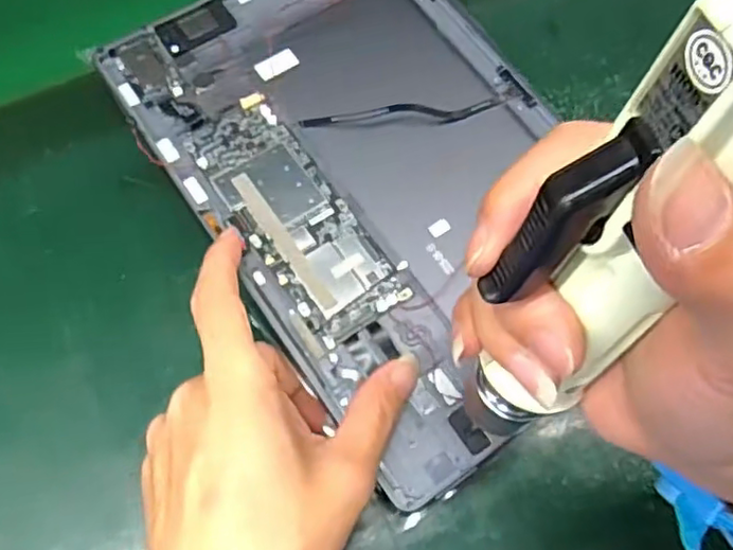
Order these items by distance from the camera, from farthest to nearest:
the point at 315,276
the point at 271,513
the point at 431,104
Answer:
the point at 431,104 > the point at 315,276 > the point at 271,513

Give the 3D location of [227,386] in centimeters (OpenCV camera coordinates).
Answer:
(-4.7, 3.7, 22.7)

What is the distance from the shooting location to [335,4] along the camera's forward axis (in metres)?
0.35

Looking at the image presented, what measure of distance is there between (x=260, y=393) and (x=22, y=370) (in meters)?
0.14

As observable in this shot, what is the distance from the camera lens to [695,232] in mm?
117

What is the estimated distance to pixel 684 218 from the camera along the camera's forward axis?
0.378 feet

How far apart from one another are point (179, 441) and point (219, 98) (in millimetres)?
167

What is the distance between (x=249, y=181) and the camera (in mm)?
304

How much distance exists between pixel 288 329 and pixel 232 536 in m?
0.09

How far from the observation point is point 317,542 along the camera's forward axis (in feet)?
0.71

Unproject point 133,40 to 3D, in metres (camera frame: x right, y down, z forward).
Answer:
(-0.114, -0.114, 0.329)

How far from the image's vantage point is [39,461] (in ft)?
0.94

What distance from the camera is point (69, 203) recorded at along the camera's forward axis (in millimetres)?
327

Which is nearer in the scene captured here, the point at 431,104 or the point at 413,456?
the point at 413,456

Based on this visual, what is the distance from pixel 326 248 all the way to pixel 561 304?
147 millimetres

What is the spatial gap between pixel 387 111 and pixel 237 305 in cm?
13.2

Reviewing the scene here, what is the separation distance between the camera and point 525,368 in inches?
7.05

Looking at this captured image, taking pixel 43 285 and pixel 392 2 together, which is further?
pixel 392 2

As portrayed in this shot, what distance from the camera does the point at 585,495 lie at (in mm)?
290

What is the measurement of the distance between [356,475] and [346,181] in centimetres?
13.6

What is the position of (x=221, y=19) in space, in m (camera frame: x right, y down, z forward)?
(-0.073, -0.127, 0.339)

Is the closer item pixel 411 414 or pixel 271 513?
pixel 271 513

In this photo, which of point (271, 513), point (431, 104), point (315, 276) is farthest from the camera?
point (431, 104)
